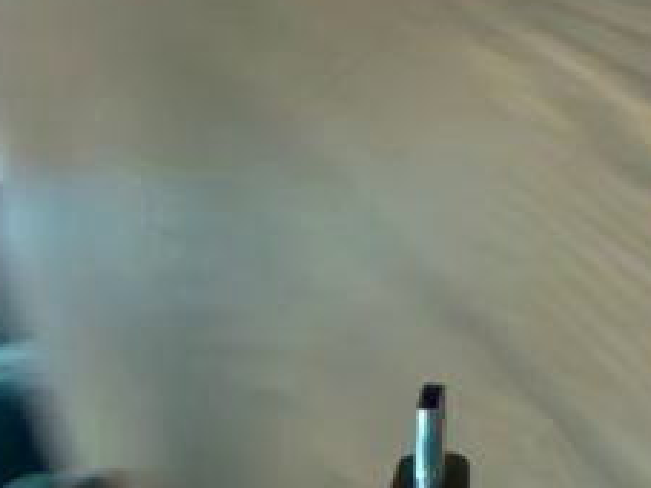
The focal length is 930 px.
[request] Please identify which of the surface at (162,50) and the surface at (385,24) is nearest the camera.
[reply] surface at (385,24)
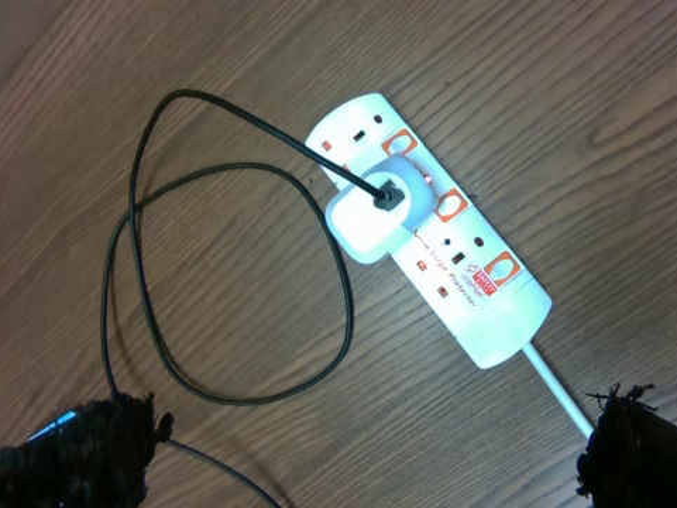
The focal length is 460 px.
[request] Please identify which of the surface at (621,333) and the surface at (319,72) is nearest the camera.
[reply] surface at (621,333)
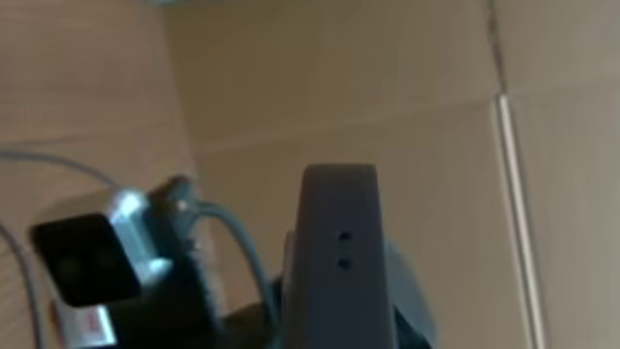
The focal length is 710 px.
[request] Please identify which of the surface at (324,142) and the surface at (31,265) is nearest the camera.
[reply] surface at (31,265)
